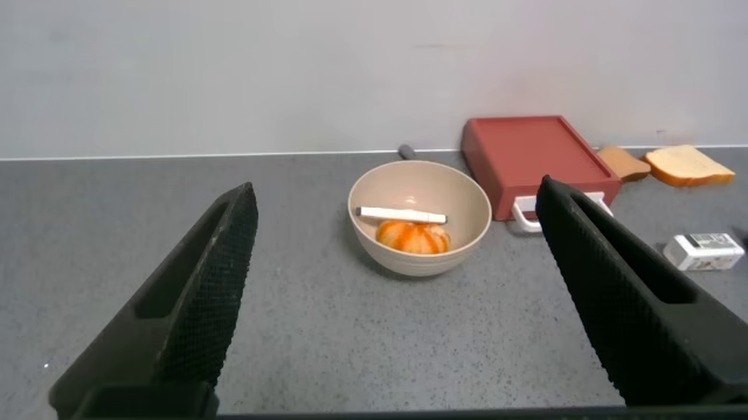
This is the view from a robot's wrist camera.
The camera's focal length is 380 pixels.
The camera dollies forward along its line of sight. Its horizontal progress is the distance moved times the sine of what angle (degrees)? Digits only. 47
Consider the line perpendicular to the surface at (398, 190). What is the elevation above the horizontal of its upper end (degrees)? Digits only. 22
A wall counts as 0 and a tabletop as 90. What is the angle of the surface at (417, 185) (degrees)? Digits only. 21
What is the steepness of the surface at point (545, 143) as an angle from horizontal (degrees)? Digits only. 0
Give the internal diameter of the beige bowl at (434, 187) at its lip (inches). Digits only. 7.4
